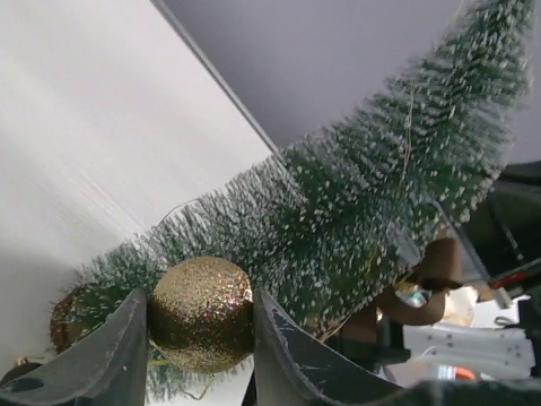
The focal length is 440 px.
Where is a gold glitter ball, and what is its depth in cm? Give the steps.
Pixel: (201, 301)
Endpoints: (201, 257), (201, 372)
Span in pixels = 372 - 257 = 115 px
True span ≈ 3.6 cm
Distance = focal length × true span / span in pixels = 440 × 3.6 / 115 = 13.8 cm
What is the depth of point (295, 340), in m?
0.099
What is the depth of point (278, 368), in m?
0.090
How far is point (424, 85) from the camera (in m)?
0.201
